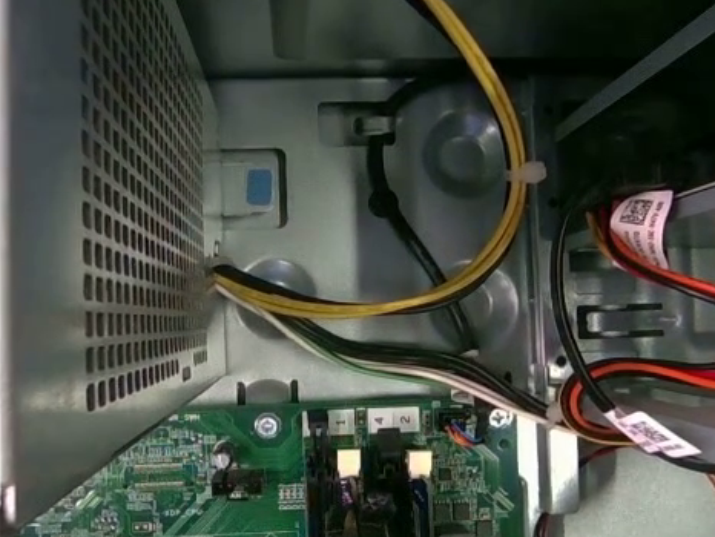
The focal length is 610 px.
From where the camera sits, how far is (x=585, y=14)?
0.169 metres

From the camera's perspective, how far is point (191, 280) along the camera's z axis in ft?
0.456

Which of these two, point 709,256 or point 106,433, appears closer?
point 106,433

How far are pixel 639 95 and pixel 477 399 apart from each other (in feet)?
0.316

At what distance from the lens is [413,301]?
0.543 ft

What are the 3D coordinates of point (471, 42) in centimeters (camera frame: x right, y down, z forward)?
(2.5, -5.1, 14.0)

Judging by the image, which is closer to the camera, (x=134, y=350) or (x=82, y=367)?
(x=82, y=367)

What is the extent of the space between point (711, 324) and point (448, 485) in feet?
0.342

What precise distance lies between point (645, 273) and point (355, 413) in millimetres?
94

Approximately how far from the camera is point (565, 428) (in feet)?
0.603

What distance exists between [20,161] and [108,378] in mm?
32

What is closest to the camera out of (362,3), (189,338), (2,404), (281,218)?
(2,404)

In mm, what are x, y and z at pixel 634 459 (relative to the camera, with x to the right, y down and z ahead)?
(97, 67, 215)

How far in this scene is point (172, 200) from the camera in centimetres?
12.3

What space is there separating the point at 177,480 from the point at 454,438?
88 millimetres

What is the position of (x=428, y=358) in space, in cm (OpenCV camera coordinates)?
(2.2, 2.8, 19.1)

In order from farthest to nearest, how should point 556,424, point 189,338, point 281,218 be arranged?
1. point 281,218
2. point 556,424
3. point 189,338

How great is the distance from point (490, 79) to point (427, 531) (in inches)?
5.08

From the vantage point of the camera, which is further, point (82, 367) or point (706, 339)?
point (706, 339)

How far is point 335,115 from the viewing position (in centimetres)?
21.0

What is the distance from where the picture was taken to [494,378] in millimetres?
188

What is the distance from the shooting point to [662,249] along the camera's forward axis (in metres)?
0.140

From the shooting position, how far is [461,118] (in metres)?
0.214
